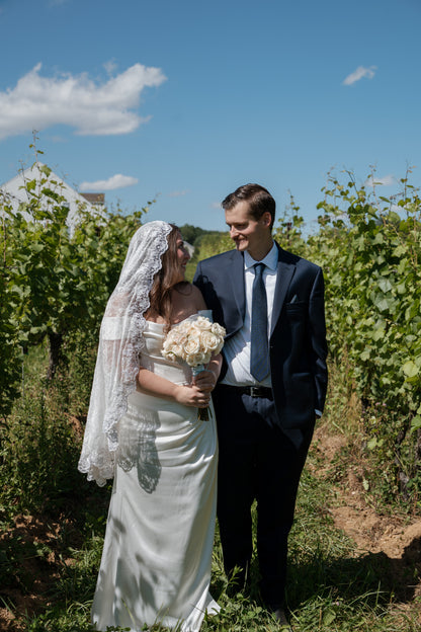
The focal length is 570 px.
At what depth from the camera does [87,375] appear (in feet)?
21.5

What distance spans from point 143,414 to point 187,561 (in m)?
0.79

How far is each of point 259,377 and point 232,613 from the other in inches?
50.1

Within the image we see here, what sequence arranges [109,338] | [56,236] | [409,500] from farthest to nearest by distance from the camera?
[56,236]
[409,500]
[109,338]

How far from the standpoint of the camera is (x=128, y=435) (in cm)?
291

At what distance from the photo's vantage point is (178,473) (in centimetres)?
290

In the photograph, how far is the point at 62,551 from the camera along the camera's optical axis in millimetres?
3764

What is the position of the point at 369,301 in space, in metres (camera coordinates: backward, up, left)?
(-4.75, 0.12, -1.32)

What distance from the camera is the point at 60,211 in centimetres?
546

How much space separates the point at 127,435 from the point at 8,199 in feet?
11.9

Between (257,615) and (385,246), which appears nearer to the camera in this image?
(257,615)

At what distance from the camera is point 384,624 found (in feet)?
10.2

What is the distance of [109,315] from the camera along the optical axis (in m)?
2.79

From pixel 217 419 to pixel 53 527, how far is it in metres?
1.71

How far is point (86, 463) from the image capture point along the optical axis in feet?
9.68

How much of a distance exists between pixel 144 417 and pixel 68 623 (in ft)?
3.73

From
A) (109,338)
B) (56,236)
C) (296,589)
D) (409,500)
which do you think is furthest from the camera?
(56,236)

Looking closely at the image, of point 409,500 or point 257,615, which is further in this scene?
point 409,500

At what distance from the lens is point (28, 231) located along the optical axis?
5156 millimetres

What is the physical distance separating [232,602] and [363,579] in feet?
3.01

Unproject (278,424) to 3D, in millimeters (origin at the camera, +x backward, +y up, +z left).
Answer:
(-2961, -561, -352)

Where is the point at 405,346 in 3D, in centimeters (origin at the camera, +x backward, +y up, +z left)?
(-422, -23, -143)

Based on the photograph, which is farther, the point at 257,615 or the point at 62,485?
the point at 62,485
